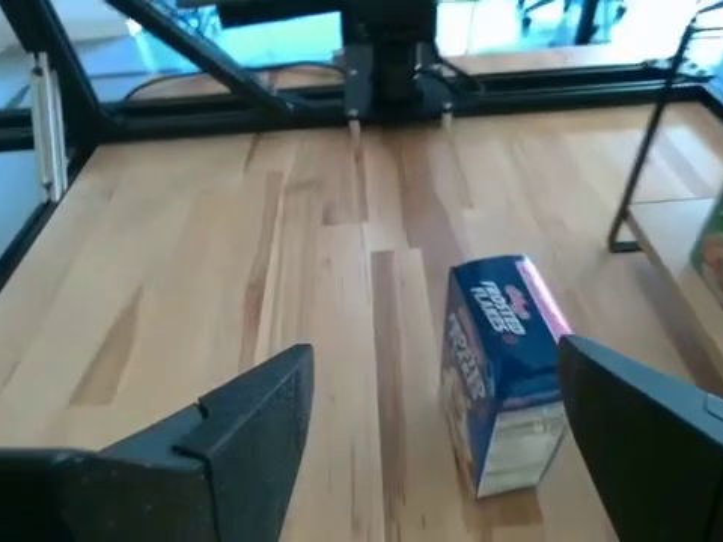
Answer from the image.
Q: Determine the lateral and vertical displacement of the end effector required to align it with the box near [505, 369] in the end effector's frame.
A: right 3.6 cm; down 5.1 cm
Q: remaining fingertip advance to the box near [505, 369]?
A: roughly 7.5 cm
